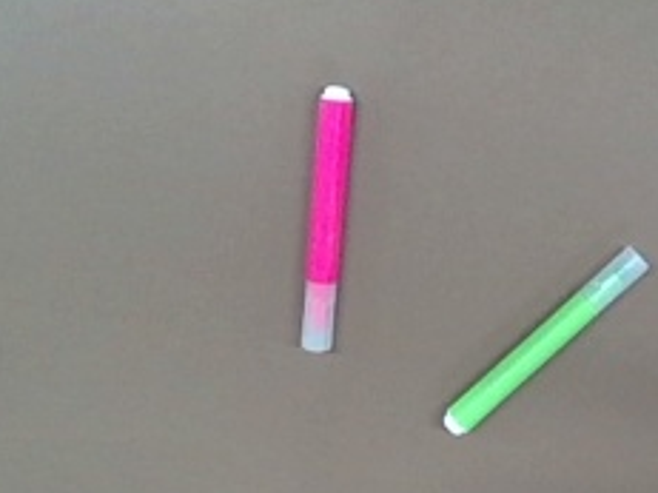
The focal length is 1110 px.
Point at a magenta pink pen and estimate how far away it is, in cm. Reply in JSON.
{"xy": [329, 226], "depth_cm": 54.6}
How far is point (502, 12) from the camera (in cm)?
53.9
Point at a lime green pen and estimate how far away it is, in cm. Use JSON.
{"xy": [548, 343], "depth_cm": 55.9}
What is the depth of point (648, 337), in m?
0.57
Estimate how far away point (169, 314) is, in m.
0.56
